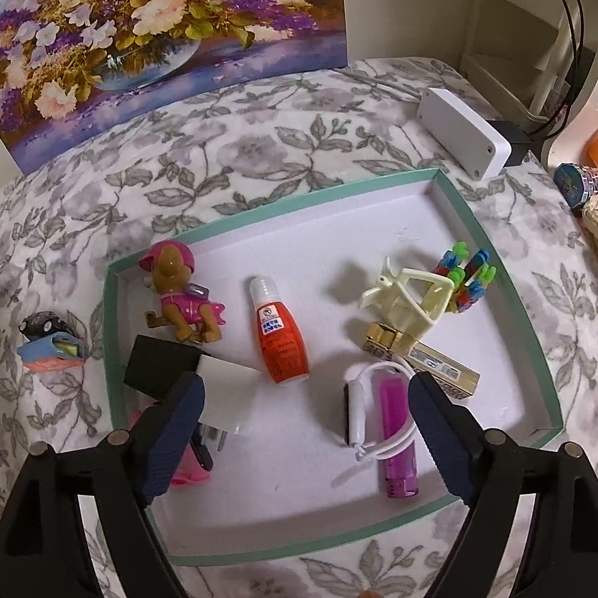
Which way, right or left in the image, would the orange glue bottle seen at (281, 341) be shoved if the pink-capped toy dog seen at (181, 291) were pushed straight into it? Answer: right
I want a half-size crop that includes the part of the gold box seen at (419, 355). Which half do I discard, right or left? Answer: left
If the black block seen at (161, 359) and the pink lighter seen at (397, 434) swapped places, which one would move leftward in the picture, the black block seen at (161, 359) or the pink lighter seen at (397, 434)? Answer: the pink lighter
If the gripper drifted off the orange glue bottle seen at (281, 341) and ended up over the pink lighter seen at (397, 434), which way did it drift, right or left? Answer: right
